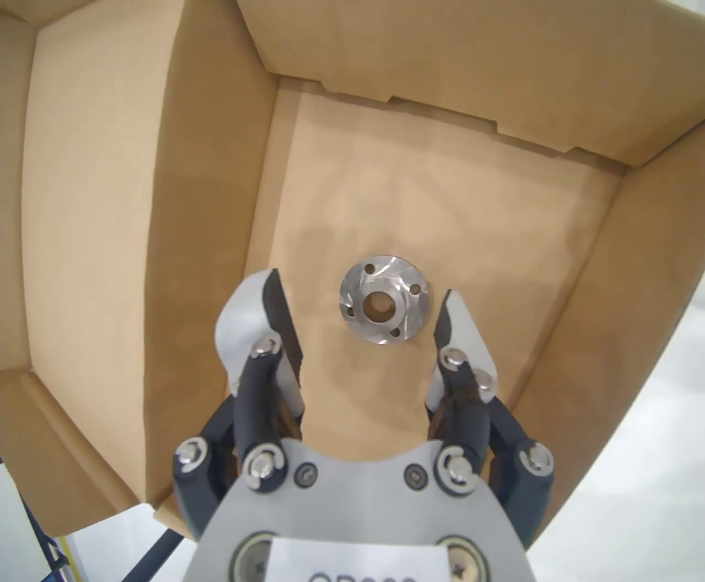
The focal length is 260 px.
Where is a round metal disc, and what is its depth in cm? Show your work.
Location: (406, 316)
Edge pixels: (339, 300), (429, 300)
Apparent size = 429 - 339 = 90 px
Physical size: about 5.5 cm
Distance from the camera = focal length * physical size / apparent size = 260 * 5.5 / 90 = 15.9 cm
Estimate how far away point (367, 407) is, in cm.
19.1
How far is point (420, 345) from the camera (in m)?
0.172
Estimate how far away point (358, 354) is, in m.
0.184
